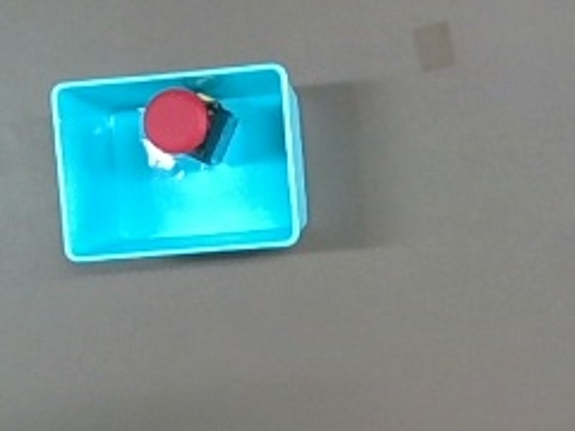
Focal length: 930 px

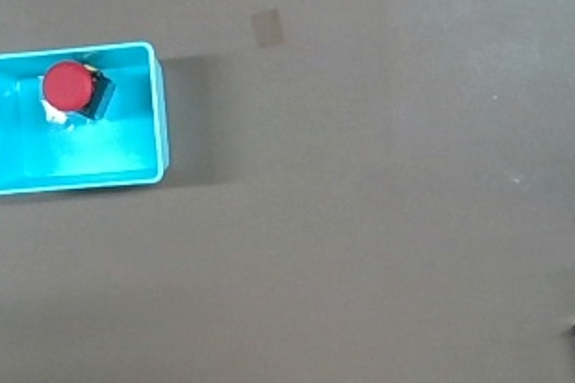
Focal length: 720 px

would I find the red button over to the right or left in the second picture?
left
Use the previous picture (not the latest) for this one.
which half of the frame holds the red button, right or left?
left
